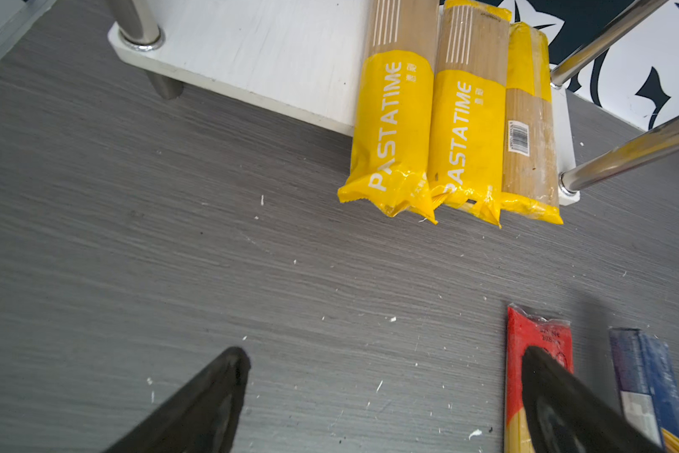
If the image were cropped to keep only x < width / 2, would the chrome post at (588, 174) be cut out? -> Yes.
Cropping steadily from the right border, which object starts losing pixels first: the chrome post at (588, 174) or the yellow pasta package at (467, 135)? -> The chrome post.
